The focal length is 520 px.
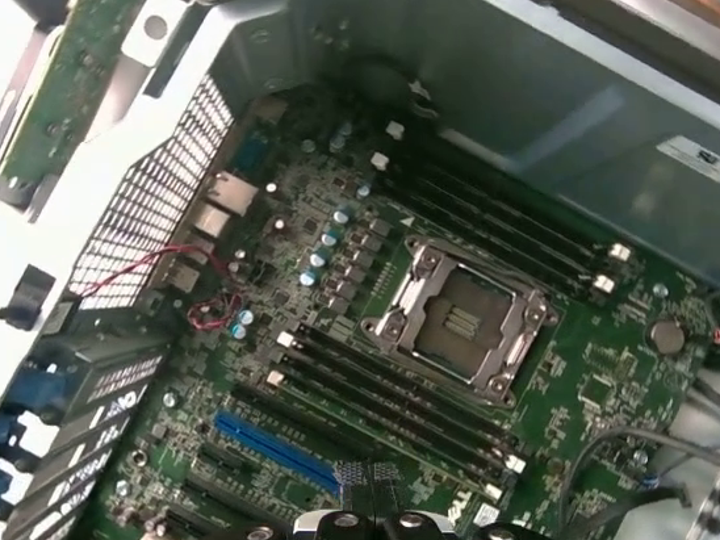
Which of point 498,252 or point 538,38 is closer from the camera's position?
point 538,38

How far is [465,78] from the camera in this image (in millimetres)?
245

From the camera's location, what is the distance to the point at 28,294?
0.154 meters

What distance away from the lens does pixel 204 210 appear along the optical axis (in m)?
0.280

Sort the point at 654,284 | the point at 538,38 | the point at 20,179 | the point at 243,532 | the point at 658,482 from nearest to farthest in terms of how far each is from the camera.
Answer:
the point at 243,532 < the point at 538,38 < the point at 20,179 < the point at 658,482 < the point at 654,284

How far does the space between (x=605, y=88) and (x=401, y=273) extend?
15.2 centimetres

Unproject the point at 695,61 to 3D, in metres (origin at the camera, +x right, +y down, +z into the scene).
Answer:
(0.109, -0.068, 0.172)

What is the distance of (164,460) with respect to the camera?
0.300m

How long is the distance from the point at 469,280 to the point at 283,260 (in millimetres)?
113

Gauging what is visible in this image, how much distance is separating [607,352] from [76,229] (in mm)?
295

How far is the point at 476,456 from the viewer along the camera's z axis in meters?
0.308

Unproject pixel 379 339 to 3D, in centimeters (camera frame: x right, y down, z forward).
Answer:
(1.1, 4.2, 30.9)

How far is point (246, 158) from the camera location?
30.6 centimetres

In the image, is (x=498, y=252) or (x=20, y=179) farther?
(x=498, y=252)

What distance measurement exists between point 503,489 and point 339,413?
0.355 ft

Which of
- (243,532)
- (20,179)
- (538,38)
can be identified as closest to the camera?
(243,532)

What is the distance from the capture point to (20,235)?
0.315 metres

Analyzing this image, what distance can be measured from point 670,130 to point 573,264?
12.4 cm

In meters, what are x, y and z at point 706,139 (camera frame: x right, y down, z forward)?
(0.129, -0.048, 0.197)

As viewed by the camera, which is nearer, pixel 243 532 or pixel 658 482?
pixel 243 532

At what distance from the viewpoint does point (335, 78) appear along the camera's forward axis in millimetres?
304

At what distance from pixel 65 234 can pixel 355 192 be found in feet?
0.608

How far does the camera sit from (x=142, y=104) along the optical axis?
174 millimetres
